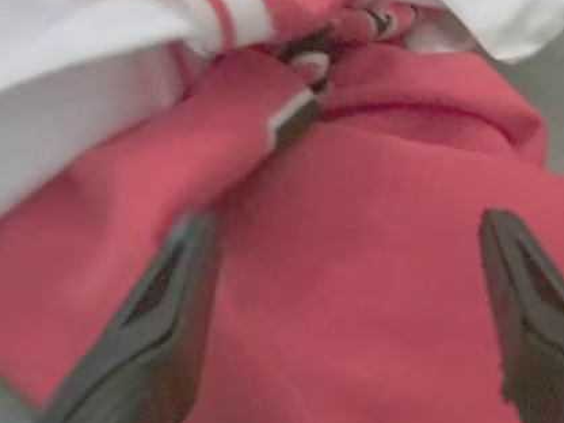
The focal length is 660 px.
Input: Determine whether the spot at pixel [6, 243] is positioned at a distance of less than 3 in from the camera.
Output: no
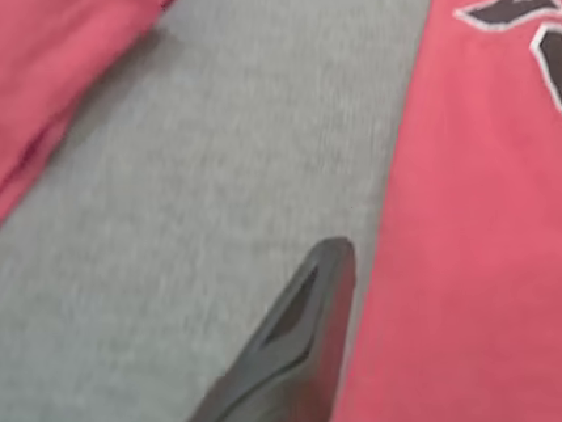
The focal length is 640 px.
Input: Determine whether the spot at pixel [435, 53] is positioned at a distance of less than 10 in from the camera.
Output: yes
